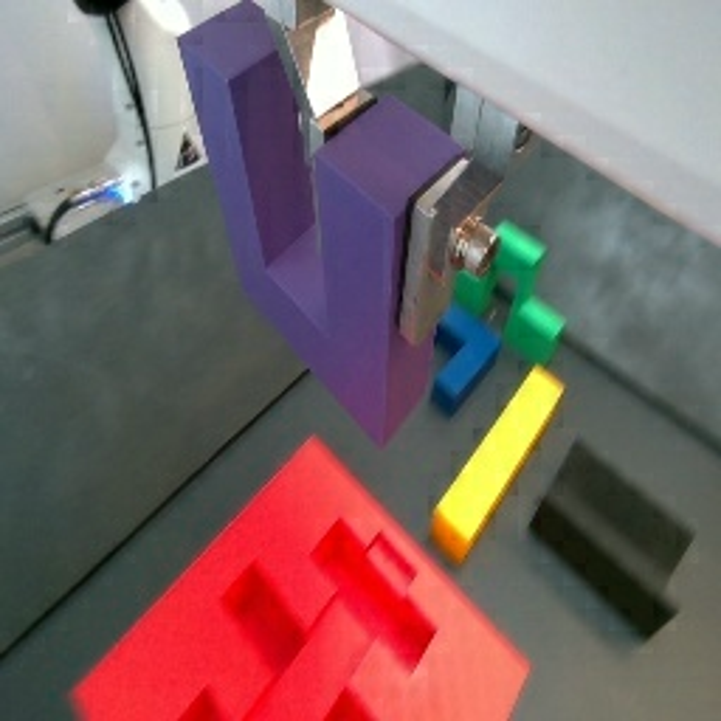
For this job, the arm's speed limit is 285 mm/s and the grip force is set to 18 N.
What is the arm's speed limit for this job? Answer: The arm's speed limit is 285 mm/s.
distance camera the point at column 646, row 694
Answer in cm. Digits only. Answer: 36.8
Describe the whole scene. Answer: A gripper holds a purple U-shaped piece above a dark grey surface. Below it is a red board with recessed slots, and nearby lie green, blue, yellow and black pieces. Part of some white equipment with a cable is visible in the upper left.
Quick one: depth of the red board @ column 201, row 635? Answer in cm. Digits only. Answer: 32.2
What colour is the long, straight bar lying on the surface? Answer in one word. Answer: Yellow
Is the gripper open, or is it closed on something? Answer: Closed on a purple piece
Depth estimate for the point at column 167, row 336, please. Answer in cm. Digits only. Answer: 43.4
